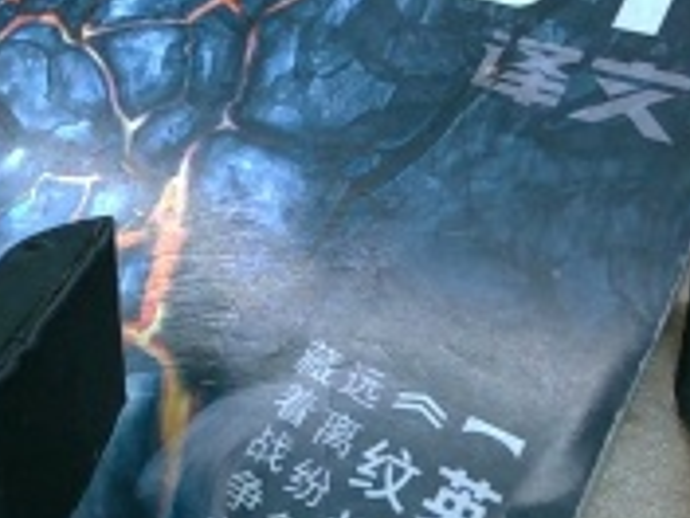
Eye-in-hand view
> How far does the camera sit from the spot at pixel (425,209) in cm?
Roughly 11.1 cm
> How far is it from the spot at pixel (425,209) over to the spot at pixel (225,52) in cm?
Roughly 4.2 cm
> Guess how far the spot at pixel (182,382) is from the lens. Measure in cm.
Roughly 10.7 cm
